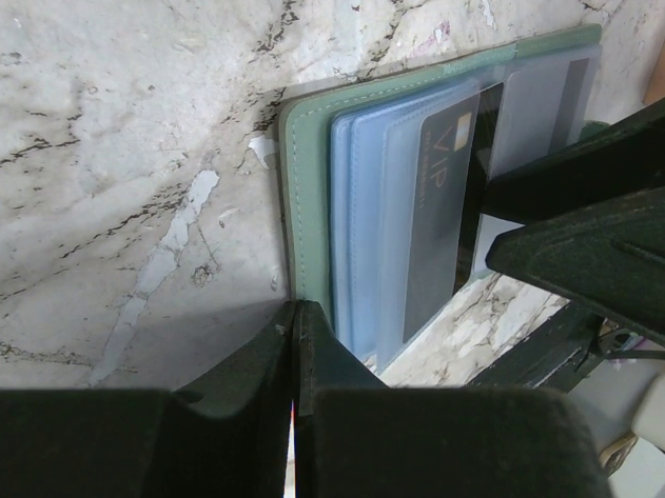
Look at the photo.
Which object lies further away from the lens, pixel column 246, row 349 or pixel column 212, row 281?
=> Pixel column 212, row 281
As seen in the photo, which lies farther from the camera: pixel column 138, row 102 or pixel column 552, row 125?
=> Pixel column 552, row 125
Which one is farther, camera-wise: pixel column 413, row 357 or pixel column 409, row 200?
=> Pixel column 413, row 357
